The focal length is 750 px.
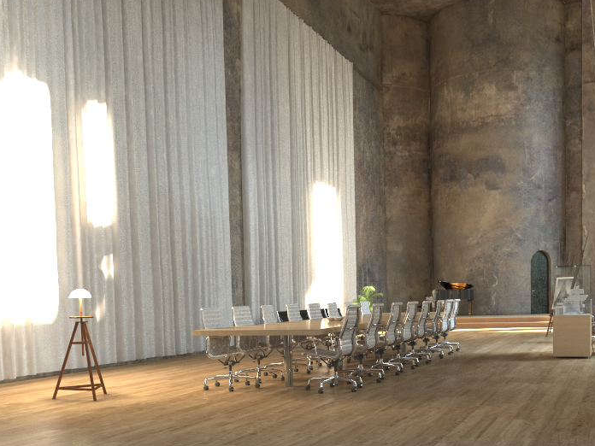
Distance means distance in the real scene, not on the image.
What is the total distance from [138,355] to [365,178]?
582 inches

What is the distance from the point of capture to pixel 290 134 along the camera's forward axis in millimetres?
20561

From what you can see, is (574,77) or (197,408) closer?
(197,408)

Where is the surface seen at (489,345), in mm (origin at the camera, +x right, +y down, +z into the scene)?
(4107, 2590, 15720)

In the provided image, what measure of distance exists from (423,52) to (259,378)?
22.2 m

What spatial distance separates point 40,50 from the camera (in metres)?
12.0

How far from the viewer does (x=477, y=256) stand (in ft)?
88.7

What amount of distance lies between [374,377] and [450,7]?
21408 millimetres

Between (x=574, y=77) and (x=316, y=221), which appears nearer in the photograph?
(x=316, y=221)

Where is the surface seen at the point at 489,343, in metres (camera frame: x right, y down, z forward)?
(4.32, 2.67, 16.55)

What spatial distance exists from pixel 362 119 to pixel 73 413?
20560mm

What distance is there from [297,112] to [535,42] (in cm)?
1115

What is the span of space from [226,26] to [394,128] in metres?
12.4

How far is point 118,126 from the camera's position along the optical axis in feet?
44.7

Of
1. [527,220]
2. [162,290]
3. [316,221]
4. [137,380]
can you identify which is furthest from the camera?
[527,220]

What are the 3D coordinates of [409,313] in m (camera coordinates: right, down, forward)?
(1.70, 1.35, 11.28)

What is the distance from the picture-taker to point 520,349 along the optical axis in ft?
46.8

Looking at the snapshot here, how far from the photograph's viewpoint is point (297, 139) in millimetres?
20869

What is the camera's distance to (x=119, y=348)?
13027mm

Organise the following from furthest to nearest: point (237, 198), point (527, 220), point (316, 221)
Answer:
point (527, 220) > point (316, 221) > point (237, 198)

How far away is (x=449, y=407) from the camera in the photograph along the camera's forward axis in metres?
7.11

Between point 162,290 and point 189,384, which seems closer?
point 189,384

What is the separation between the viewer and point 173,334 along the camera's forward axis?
14.5m
